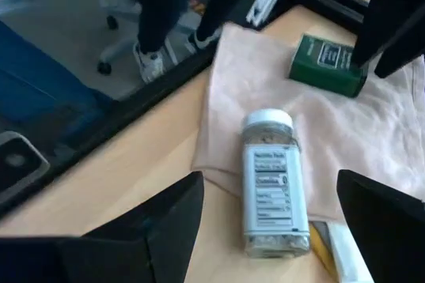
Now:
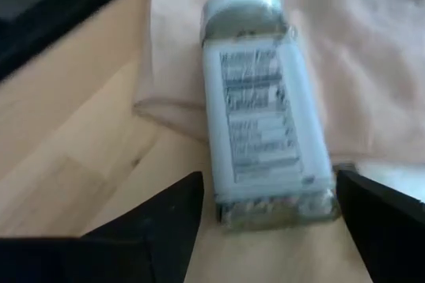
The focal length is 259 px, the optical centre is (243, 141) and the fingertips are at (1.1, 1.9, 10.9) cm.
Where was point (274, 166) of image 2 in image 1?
[278, 220]
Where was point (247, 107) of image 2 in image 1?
[266, 185]
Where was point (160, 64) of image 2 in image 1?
[212, 144]
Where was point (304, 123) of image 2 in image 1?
[296, 199]
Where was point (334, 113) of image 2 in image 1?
[316, 188]
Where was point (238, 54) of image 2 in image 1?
[264, 154]
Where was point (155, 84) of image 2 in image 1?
[208, 157]
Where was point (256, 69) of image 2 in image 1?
[273, 164]
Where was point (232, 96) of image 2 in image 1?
[258, 178]
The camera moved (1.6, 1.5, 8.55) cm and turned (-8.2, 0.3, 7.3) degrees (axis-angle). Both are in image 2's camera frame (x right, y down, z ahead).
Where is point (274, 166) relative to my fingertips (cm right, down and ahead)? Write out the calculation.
Match in image 1: (278, 220)
Lens distortion: small
Corrected for the turn = (278, 220) rotated by (8.2, -0.3, -7.3) degrees = (283, 176)
Disparity in y = 176 - 166 = 10 px
Pixels from centre = 176 - 141 = 35 px
Depth = (focal length * move down - pixels from centre * move ahead) / disparity = (259 * 1.5 - 35 * 8.55) / 10 = (388.5 - 299.25) / 10 = 89.25 / 10 = 8.9 cm
Right of the camera = (x - centre x) * depth / focal length = (274 - 243) * 8.9 / 259 = 1.1 cm
Down from the camera = (y - centre y) * depth / focal length = (166 - 141) * 8.9 / 259 = 0.9 cm
From the fingertips = (right, down, depth) - fingertips = (1.1, 0.9, 8.9) - (1.1, 1.9, 10.9) = (0.0, -1.0, -2.0) cm
Between the fingers? maybe
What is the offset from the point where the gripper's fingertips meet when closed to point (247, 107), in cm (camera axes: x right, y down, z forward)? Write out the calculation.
Match in image 1: (266, 185)
Lens distortion: small
Corrected for the turn = (266, 185) rotated by (8.2, -0.3, -7.3) degrees = (267, 144)
Disparity in y = 144 - 107 = 37 px
Pixels from centre = 144 - 141 = 3 px
Depth = (focal length * move down - pixels from centre * move ahead) / disparity = (259 * 1.5 - 3 * 8.55) / 37 = (388.5 - 25.65) / 37 = 362.85 / 37 = 9.8 cm
Right of the camera = (x - centre x) * depth / focal length = (247 - 243) * 9.8 / 259 = 0.2 cm
Down from the camera = (y - centre y) * depth / focal length = (107 - 141) * 9.8 / 259 = -1.3 cm
From the fingertips = (right, down, depth) - fingertips = (0.2, -1.3, 9.8) - (1.1, 1.9, 10.9) = (-0.9, -3.2, -1.1) cm
Between the fingers? no
